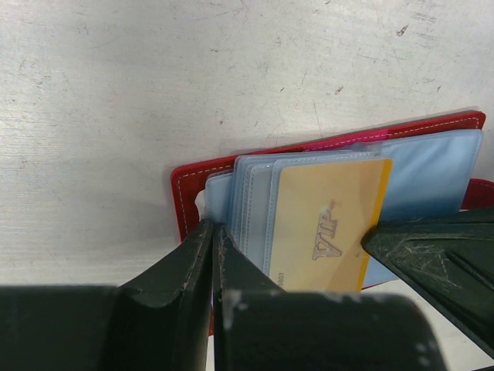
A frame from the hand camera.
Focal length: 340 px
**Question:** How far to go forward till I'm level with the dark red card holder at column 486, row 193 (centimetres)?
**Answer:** 4 cm

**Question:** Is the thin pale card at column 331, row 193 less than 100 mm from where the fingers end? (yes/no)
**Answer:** yes

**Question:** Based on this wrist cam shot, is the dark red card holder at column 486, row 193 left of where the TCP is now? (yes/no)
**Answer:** no

